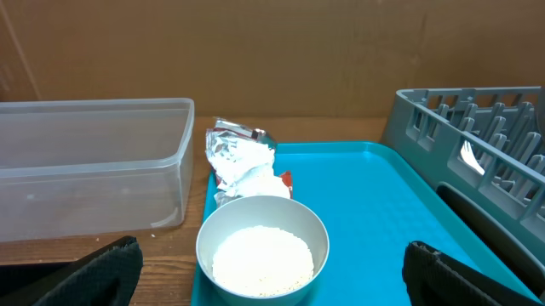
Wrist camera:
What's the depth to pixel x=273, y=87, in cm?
Close to 59.5 cm.
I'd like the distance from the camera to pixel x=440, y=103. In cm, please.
It's 50.0 cm away.
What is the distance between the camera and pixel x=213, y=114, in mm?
It's 620 mm away.
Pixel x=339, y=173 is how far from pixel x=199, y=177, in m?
roughly 0.212 m
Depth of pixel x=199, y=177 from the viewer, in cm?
It's about 41.2 cm away.
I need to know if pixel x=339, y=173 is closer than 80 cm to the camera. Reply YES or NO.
YES
